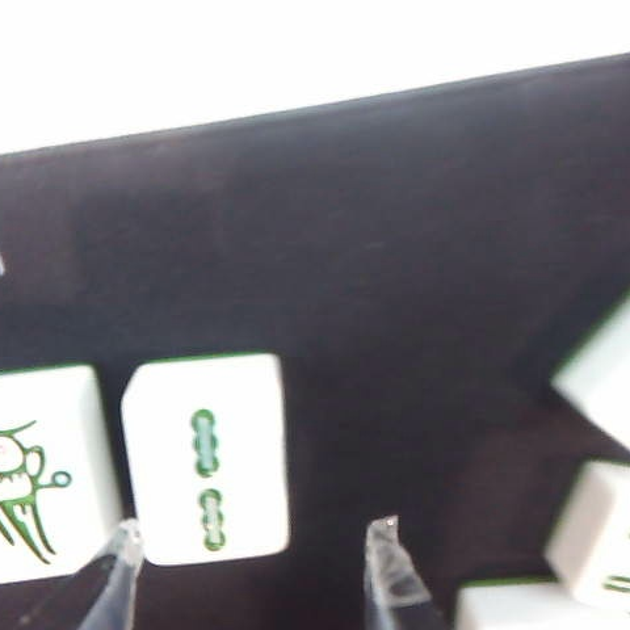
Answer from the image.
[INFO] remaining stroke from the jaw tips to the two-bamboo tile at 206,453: 3 centimeters
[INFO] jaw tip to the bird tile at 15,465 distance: 6 centimeters
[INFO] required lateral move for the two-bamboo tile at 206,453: Left
